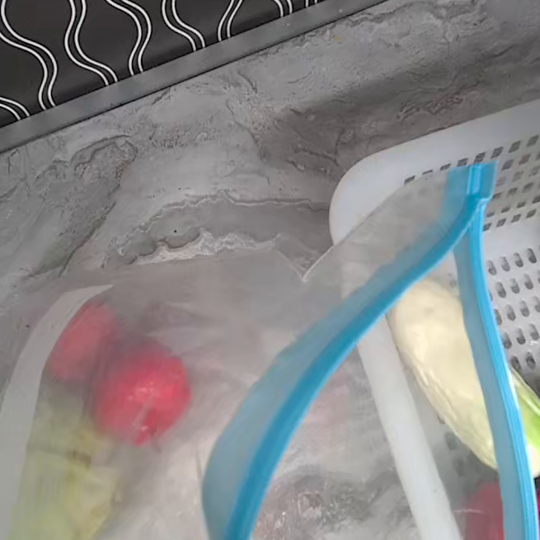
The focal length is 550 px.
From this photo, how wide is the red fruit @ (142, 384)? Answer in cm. Probably around 6.8 cm.
